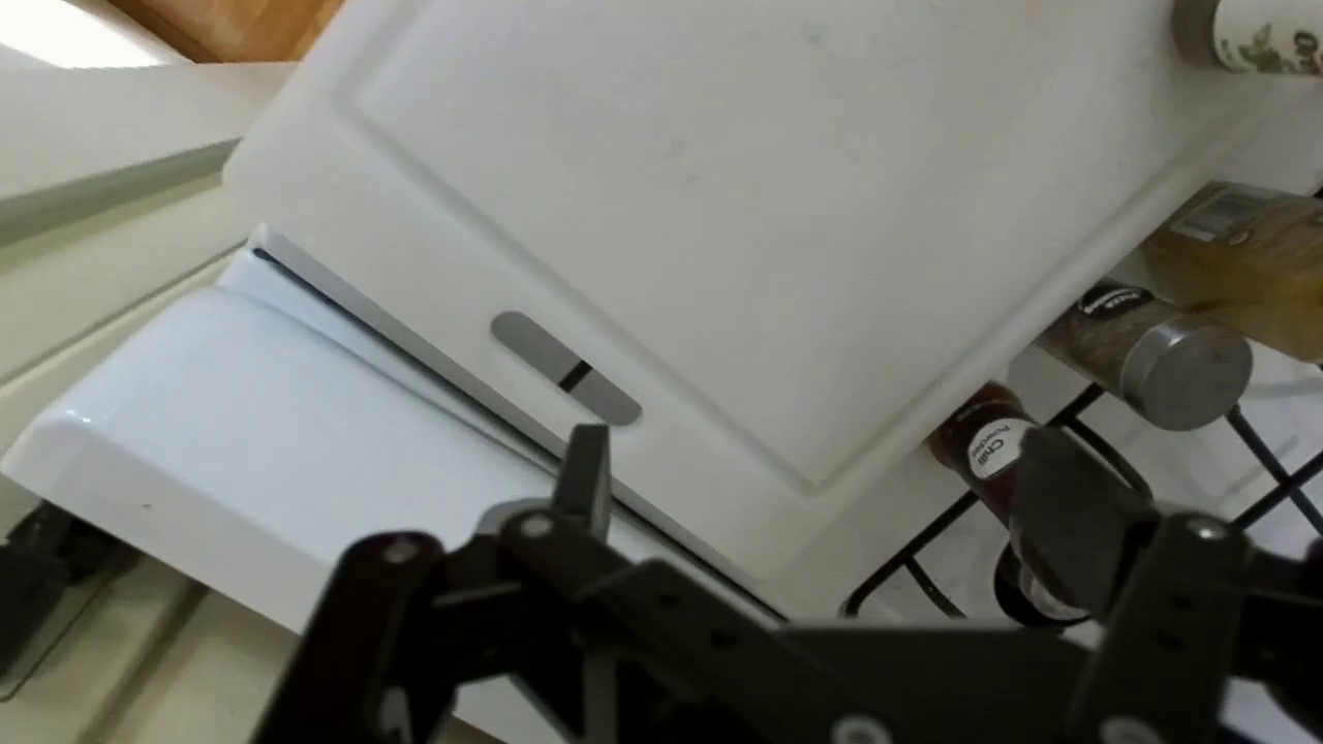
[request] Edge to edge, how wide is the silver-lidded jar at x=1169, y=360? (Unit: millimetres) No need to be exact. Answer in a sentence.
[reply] A grasp on the silver-lidded jar at x=1169, y=360 requires a jaw opening of about 40 millimeters.
